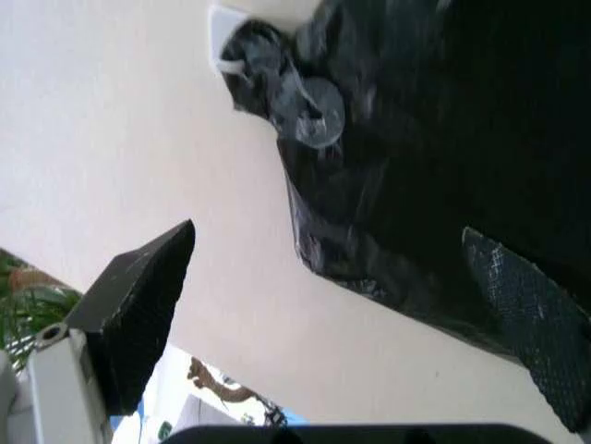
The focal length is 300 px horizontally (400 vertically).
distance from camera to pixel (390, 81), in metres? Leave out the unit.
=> 0.235
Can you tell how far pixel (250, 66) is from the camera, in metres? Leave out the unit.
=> 0.258
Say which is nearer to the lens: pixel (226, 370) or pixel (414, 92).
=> pixel (414, 92)
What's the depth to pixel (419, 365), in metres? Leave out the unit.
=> 0.434
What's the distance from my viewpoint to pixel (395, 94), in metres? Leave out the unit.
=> 0.238
